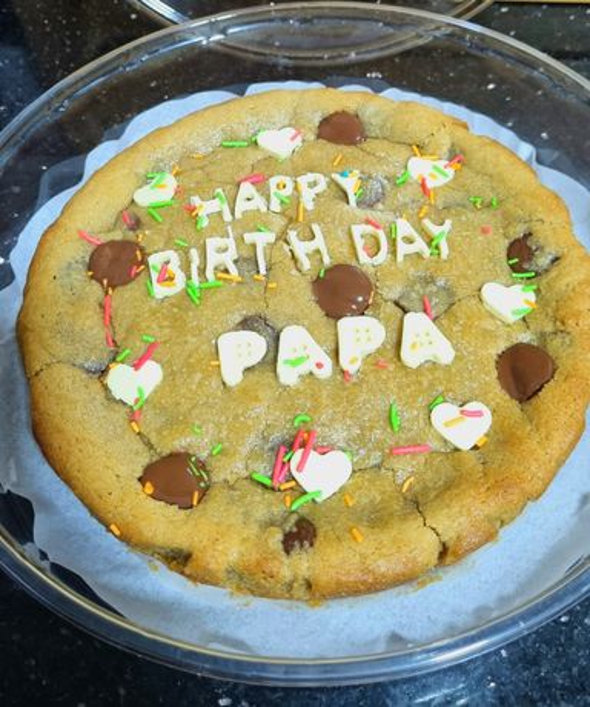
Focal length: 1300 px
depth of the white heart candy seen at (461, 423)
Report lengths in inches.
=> About 18 inches.
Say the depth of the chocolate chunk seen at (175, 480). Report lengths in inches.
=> About 18 inches.
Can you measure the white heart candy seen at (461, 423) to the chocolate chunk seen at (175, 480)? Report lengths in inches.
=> About 4 inches.
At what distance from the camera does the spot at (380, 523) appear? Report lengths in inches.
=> About 18 inches.
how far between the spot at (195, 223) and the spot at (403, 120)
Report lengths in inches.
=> About 4 inches.
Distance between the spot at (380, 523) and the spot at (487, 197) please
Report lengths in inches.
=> About 6 inches.
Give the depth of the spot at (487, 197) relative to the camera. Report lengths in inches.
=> About 21 inches.
